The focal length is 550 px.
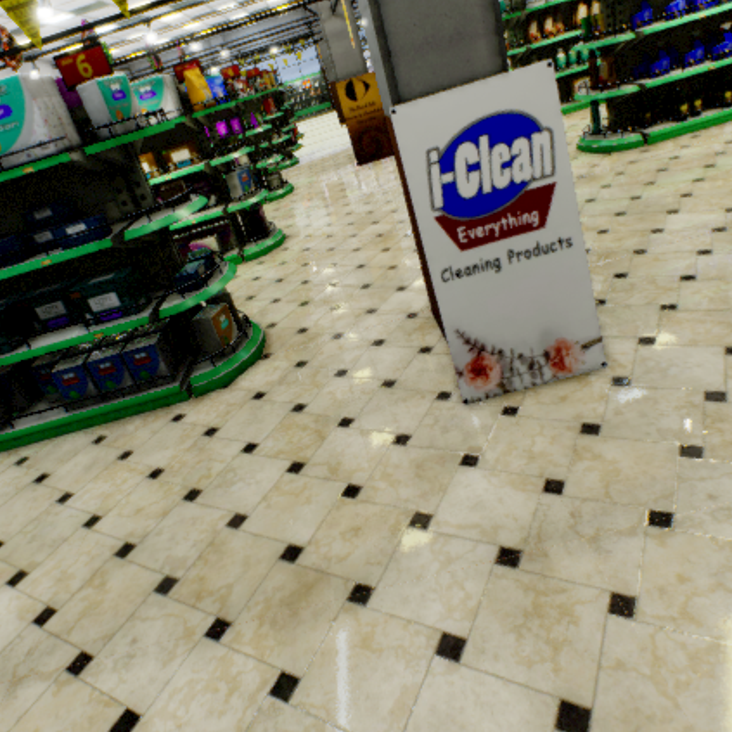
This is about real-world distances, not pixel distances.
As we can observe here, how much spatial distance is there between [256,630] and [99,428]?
258cm

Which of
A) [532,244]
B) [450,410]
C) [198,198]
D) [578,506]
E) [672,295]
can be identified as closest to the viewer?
[578,506]

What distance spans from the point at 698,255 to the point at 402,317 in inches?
88.2

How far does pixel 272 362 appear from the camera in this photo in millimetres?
4464

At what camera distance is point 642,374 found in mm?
3112

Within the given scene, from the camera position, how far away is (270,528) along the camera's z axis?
2.84m

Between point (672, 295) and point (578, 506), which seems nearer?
point (578, 506)

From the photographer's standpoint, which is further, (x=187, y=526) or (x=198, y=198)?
(x=198, y=198)

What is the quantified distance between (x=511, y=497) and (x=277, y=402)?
6.08 feet

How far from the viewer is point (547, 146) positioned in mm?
2847

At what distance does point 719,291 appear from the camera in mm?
3630

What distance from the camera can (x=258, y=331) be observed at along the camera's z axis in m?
4.79

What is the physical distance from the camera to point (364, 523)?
107 inches

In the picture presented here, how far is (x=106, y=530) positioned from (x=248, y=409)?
46.0 inches

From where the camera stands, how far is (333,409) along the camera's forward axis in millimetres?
3634

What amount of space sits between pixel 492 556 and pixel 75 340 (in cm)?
322

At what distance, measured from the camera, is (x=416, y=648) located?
2.11 m

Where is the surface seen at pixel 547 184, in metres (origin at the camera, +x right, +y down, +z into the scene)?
(0.96, -0.97, 2.91)

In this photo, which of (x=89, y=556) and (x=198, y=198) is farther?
(x=198, y=198)

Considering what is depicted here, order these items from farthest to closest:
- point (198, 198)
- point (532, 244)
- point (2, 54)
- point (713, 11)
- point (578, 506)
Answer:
1. point (713, 11)
2. point (2, 54)
3. point (198, 198)
4. point (532, 244)
5. point (578, 506)

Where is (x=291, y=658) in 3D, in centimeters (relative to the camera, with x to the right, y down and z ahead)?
(-29, 112, 221)

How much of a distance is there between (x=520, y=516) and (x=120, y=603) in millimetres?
1904

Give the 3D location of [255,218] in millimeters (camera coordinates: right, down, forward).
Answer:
(-1517, -2020, 7384)
